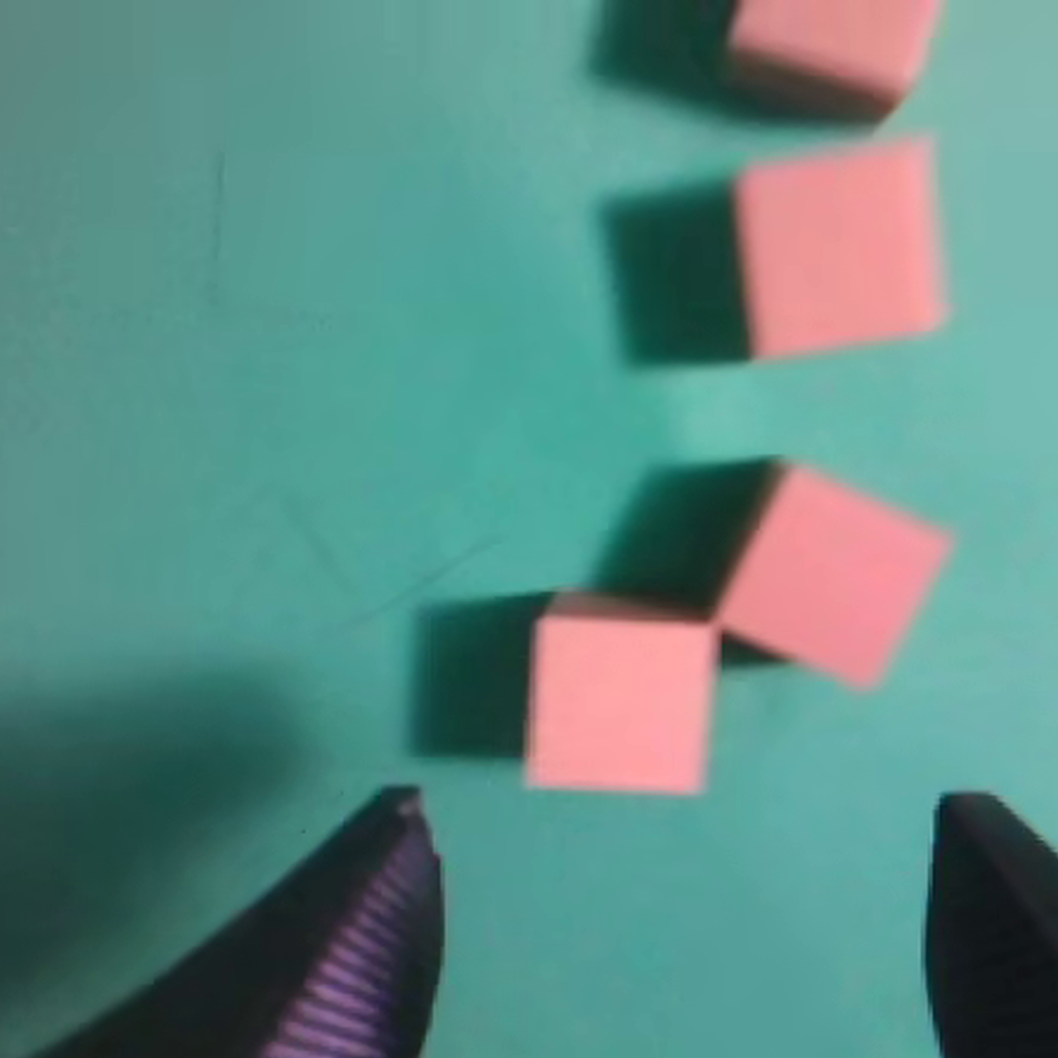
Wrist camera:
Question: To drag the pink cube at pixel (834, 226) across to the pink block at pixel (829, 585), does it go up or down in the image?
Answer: Down

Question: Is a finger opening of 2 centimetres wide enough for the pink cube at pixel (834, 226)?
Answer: No

